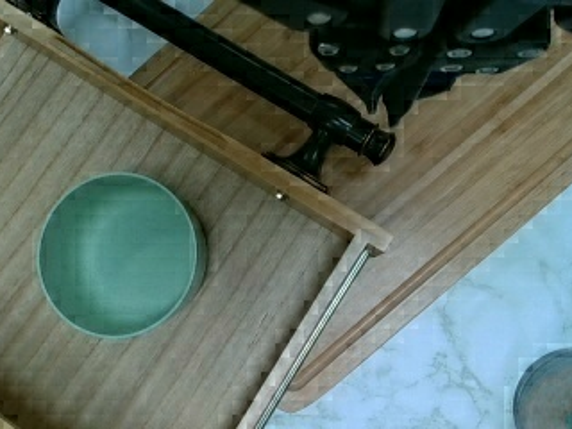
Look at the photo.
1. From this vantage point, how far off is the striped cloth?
I'd need a view that shows the striped cloth, and this one doesn't.
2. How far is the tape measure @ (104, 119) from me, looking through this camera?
I don't see the tape measure anywhere in the frame.
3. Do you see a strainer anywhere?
No
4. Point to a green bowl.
(120, 256)
